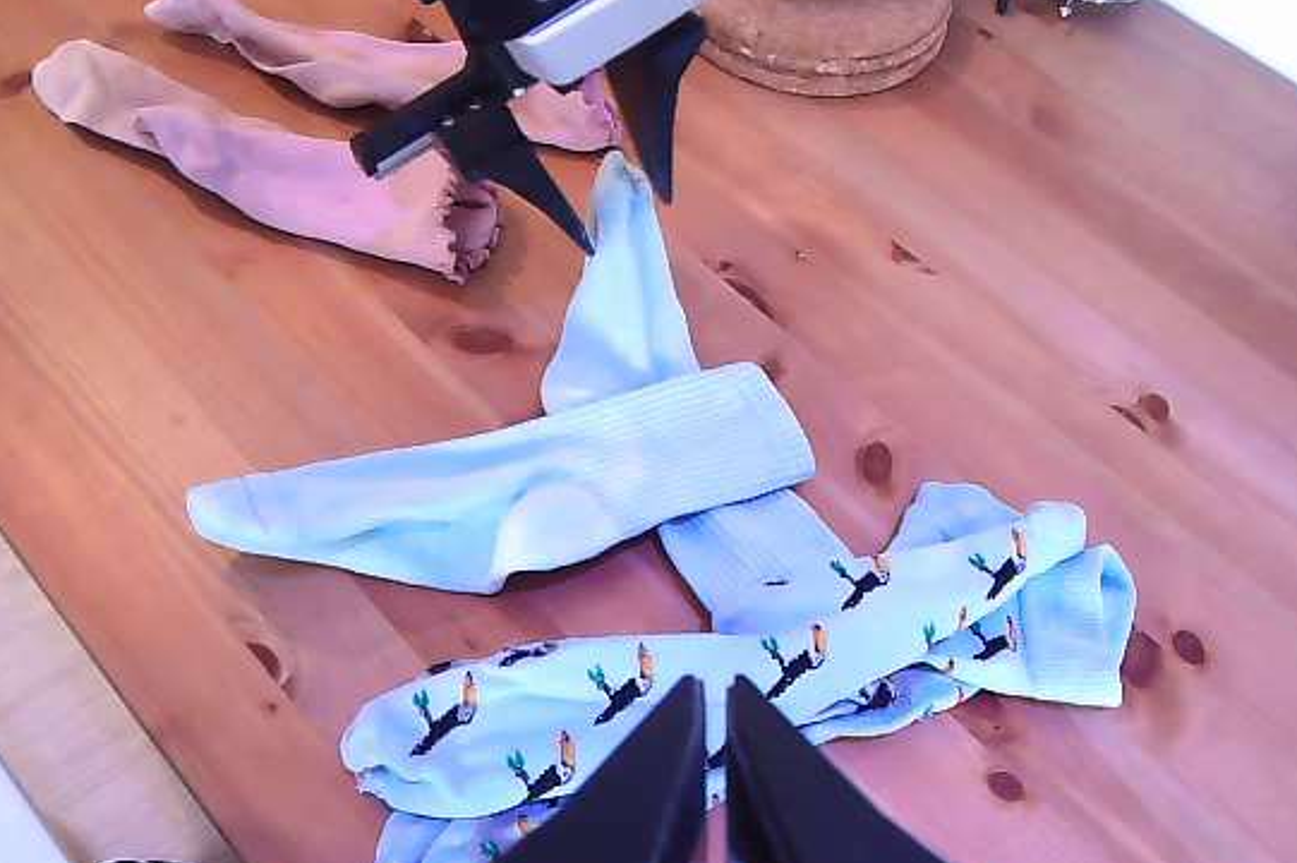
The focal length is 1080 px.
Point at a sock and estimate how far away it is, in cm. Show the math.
Location: (293, 183)
Edges: (34, 87), (497, 236)
Size in pixels = √((497 − 34)² + (236 − 87)²) = 486 px
True size ≈ 24.1 cm
Depth = focal length × true size / size in pixels = 1080 × 24.1 / 486 = 53.6 cm
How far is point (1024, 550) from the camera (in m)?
0.427
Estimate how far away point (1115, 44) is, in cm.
69.4
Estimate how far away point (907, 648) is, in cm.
39.8
